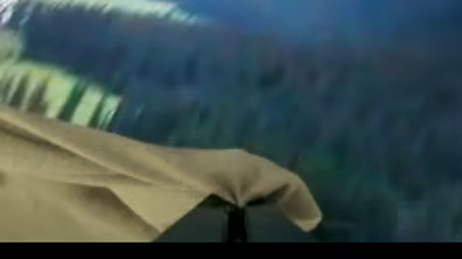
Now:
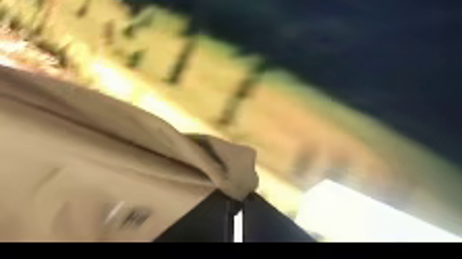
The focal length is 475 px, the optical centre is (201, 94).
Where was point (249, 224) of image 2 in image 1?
on the gripper
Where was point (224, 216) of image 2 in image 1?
on the gripper
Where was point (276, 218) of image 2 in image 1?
on the gripper
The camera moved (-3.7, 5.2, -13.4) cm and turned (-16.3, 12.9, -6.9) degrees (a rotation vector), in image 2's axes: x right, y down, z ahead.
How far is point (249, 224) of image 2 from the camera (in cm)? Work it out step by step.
Same point in image 1: it moves with the camera, so can't triangulate
Depth ≈ 13.1 cm
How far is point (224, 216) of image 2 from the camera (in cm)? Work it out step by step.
Same point in image 1: it moves with the camera, so can't triangulate
Depth ≈ 13.5 cm
